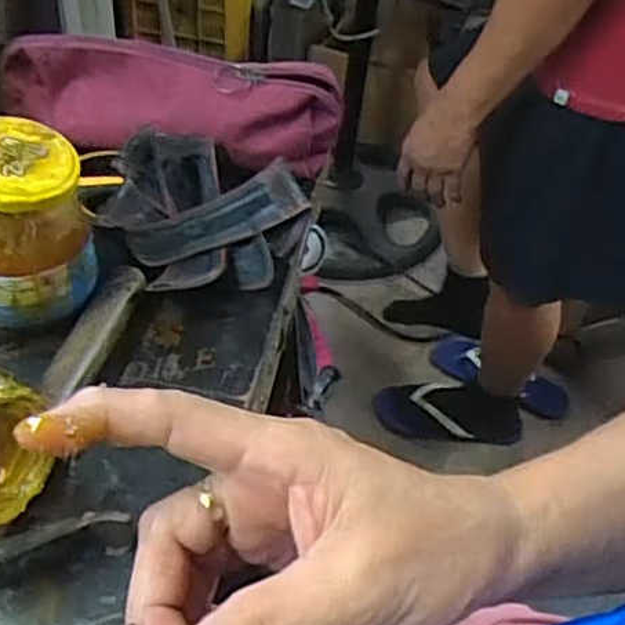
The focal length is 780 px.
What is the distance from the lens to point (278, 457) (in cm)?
23.8

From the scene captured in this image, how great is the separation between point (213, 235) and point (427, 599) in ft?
0.93

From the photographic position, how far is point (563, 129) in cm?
79.9

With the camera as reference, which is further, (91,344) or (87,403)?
(91,344)

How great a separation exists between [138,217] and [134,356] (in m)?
0.10

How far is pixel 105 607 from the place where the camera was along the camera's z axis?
31.4 cm

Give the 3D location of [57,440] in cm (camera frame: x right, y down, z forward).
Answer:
(-7.5, 3.8, 22.9)

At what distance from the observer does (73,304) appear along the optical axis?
404 millimetres

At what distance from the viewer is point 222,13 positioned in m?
2.18

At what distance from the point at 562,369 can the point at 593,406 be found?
0.10 meters

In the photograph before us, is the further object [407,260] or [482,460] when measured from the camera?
[407,260]

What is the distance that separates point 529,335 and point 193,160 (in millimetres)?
757

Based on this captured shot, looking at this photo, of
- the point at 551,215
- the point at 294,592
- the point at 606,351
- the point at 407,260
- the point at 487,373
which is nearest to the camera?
the point at 294,592

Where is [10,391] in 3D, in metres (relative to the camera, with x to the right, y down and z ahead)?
(-0.114, 0.030, 0.295)

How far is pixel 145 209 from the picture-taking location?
0.48 metres

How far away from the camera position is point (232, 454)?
9.38 inches

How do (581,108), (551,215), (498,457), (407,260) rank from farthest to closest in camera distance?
1. (407,260)
2. (498,457)
3. (551,215)
4. (581,108)

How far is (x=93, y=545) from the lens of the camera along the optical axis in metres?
0.33

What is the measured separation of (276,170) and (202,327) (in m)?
0.11

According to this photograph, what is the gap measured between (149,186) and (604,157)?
53.2 centimetres

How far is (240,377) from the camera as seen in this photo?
40.6 centimetres

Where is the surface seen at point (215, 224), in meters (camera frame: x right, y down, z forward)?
(-0.058, -0.053, 0.467)
